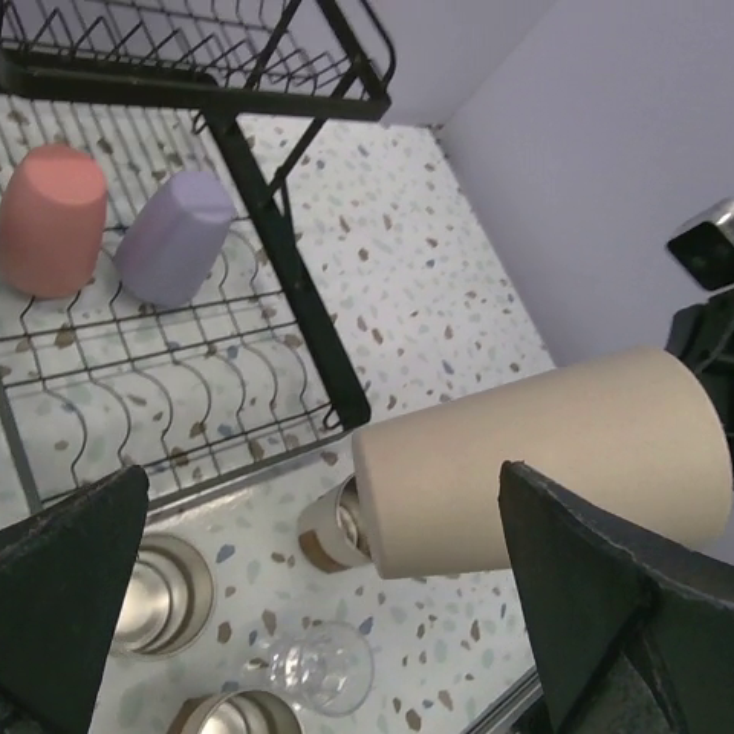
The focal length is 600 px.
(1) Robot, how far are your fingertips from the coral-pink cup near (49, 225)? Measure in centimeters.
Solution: 35.3cm
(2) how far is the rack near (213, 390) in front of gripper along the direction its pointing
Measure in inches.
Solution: 10.7in
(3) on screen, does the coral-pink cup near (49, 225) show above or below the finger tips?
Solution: above
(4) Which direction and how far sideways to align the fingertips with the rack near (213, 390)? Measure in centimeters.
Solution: left: 12.1cm
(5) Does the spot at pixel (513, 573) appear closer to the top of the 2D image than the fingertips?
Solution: no
